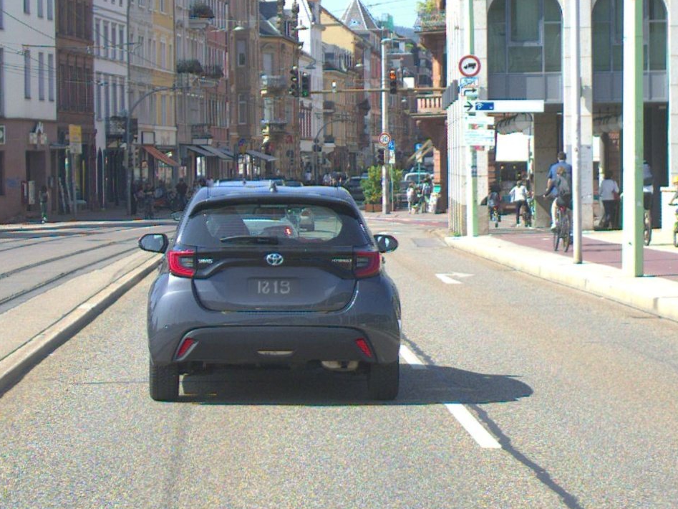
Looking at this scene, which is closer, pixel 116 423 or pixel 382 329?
pixel 116 423

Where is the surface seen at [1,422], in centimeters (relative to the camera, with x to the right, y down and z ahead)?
(-211, 104, 1530)

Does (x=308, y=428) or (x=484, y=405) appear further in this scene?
(x=484, y=405)

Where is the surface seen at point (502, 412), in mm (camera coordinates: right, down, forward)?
(1074, 1026, 16126)

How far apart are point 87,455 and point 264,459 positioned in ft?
3.35

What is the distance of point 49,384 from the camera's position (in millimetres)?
18317

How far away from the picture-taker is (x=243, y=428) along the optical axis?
15131 mm

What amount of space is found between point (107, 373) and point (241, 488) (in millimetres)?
7265

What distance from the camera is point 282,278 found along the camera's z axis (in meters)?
16.3

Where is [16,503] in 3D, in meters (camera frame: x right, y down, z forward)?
(-1.52, 1.17, 11.58)

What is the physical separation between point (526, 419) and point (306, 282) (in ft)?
5.80

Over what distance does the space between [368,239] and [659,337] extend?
8.65 meters

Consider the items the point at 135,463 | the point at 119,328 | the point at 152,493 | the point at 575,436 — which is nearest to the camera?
the point at 152,493

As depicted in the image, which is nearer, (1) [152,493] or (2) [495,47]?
(1) [152,493]

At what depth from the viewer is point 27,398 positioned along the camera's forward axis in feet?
56.0

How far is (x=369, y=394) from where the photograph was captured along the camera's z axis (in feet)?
57.1

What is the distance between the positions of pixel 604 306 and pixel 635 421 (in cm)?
1480

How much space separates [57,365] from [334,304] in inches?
159

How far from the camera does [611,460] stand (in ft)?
44.3

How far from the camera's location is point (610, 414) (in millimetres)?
16230

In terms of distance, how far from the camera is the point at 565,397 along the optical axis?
17.5 metres

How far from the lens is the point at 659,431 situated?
49.6 feet

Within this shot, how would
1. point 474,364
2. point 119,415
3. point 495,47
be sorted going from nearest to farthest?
point 119,415 → point 474,364 → point 495,47
